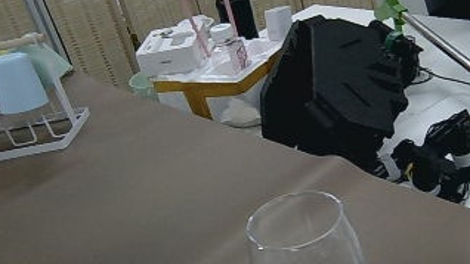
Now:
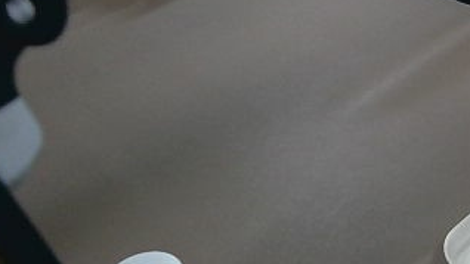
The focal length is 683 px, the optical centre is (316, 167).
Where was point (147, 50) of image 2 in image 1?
[14, 234]
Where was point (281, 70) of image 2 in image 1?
[131, 242]
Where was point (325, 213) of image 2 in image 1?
out of view
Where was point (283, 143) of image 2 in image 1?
out of view
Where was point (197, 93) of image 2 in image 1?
out of view
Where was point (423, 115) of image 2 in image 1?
out of view
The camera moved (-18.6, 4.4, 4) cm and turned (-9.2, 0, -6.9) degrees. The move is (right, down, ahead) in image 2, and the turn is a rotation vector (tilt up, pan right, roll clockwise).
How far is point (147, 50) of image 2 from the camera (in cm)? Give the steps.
Same point in image 1: (14, 234)
Lens distortion: small
Corrected for the turn = (14, 234) rotated by (9.2, 0, 6.9) degrees = (14, 87)
Shift in x = 14 − 147 = -133 px
Pixels from centre = 14 − 316 = -302 px
Depth = (focal length × move right − pixels from centre × move ahead) / shift = (683 × (-18.6) − (-302) × 4) / (-133) = (-12703.8 − (-1208)) / (-133) = -11495.8 / (-133) = 86.4 cm
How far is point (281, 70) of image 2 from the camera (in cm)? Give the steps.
Same point in image 1: (131, 242)
Lens distortion: small
Corrected for the turn = (131, 242) rotated by (9.2, 0, 6.9) degrees = (130, 110)
Shift in x = 130 − 281 = -151 px
Pixels from centre = 130 − 316 = -186 px
Depth = (focal length × move right − pixels from centre × move ahead) / shift = (683 × (-18.6) − (-186) × 4) / (-151) = (-12703.8 − (-744)) / (-151) = -11959.8 / (-151) = 79.2 cm
